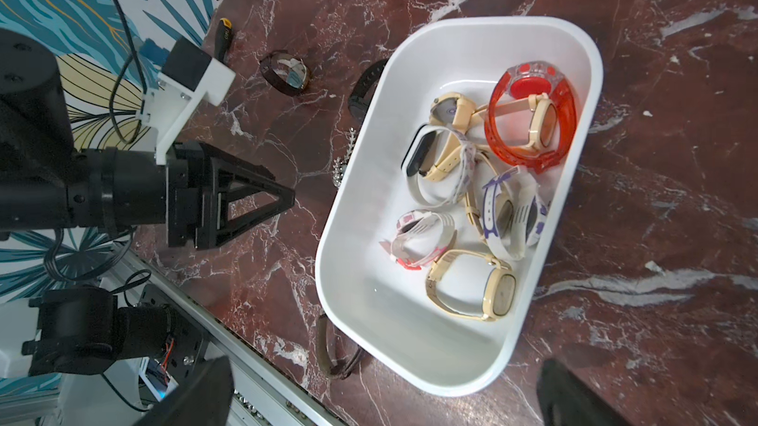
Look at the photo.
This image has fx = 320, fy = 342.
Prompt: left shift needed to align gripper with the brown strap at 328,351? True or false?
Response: True.

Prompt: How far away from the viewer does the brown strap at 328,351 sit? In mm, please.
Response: 323 millimeters.

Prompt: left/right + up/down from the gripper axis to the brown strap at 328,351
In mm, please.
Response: 52 millimeters to the left, 190 millimeters down.

